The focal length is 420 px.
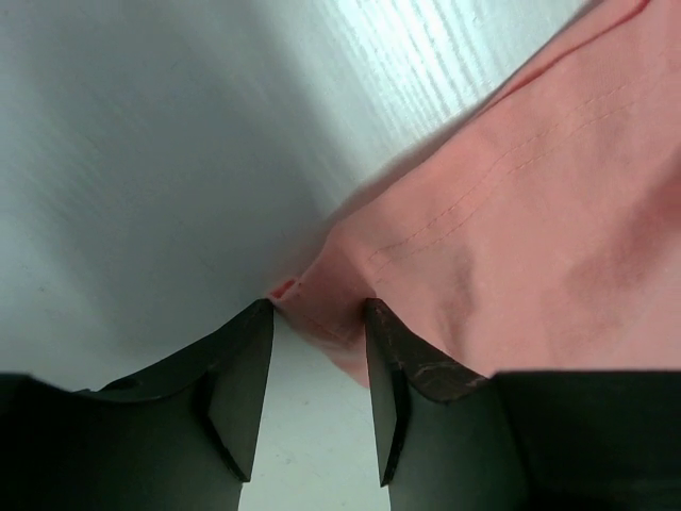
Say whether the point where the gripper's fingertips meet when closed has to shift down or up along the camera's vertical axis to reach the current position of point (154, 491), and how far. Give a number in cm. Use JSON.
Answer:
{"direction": "down", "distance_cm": 1.8}

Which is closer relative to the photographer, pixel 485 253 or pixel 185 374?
pixel 185 374

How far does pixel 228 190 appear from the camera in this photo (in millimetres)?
123

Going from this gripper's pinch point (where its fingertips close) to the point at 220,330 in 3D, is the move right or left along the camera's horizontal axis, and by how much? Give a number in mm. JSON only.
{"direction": "left", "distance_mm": 24}

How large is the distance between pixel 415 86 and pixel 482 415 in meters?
0.097

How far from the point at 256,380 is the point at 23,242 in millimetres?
81

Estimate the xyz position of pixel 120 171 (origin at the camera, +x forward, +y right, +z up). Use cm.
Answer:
(11.6, -5.9, 2.4)

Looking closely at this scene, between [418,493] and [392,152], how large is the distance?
8.9cm

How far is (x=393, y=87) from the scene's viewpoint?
0.113 meters

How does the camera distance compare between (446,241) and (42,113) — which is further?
(446,241)

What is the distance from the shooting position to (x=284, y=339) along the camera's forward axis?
15.6cm

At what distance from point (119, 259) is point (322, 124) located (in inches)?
2.97

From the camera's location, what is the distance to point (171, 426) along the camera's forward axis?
60 millimetres

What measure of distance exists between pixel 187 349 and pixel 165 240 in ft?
0.151

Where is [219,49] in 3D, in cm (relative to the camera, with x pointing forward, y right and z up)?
(10.3, -2.8, 5.2)

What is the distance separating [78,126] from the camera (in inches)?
4.25

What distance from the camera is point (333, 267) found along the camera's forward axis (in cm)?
13.7

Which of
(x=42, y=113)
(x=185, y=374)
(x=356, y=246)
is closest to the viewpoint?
(x=185, y=374)

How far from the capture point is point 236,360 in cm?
9.6

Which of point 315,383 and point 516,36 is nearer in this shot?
point 516,36

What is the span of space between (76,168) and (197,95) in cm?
4.0

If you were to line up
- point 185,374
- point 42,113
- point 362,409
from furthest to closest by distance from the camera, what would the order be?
point 362,409, point 42,113, point 185,374

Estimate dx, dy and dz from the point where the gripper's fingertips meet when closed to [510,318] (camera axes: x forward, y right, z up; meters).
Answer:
(0.011, 0.074, -0.006)

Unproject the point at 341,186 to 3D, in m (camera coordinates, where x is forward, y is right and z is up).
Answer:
(0.126, 0.003, 0.022)

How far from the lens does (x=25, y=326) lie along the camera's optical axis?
0.139 metres

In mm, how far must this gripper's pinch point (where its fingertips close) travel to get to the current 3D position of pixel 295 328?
12

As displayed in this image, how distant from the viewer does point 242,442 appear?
103 mm
